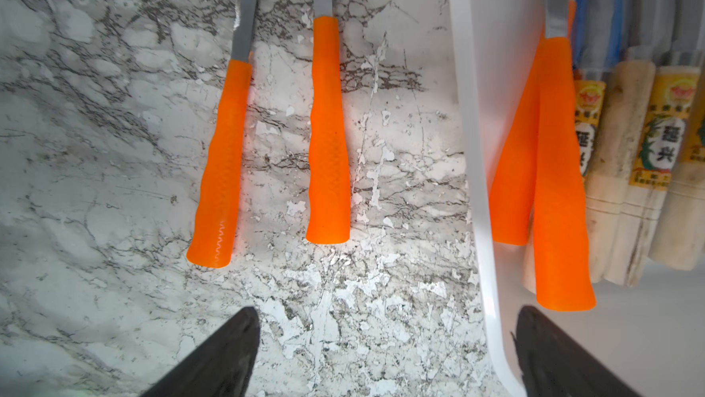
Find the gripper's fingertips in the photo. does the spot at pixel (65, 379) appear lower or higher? lower
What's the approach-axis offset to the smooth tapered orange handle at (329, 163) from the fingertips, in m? 0.10 meters
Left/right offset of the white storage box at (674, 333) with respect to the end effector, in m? right 0.20 meters
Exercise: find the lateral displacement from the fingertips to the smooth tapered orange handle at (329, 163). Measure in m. left 0.04 meters
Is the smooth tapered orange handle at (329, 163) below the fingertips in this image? no
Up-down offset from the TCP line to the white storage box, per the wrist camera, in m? down 0.09 meters
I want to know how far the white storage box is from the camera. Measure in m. 0.18 meters
